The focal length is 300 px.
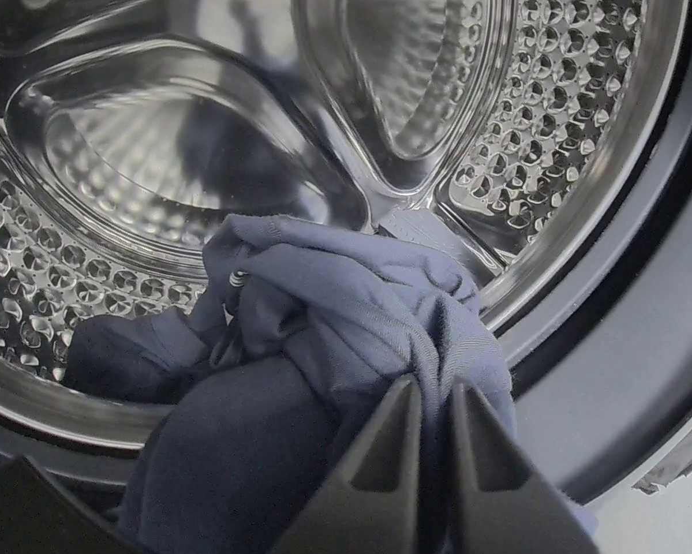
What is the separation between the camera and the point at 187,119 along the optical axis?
0.225 m

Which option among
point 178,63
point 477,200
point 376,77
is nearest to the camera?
point 178,63

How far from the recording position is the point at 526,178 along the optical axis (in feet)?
0.757

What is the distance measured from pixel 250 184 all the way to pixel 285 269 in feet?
0.692

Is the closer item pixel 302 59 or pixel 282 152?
pixel 302 59

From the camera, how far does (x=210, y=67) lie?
0.656ft

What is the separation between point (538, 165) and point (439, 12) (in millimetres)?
188

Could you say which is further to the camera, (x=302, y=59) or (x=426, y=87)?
(x=426, y=87)

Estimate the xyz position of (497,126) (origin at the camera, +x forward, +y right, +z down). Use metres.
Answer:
(0.256, 0.152, -0.156)

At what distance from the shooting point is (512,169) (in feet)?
0.798

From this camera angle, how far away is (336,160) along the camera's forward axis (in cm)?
28.1

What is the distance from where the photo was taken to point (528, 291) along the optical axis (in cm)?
10.7

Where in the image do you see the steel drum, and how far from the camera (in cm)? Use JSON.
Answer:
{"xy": [221, 8], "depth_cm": 16.8}

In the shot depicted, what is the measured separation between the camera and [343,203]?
1.038 ft

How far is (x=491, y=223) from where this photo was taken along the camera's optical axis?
0.261m

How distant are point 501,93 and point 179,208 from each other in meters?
0.339

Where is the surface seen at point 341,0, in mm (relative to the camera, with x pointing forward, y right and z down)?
(175, -17, -209)

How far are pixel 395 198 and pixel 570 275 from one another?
249mm
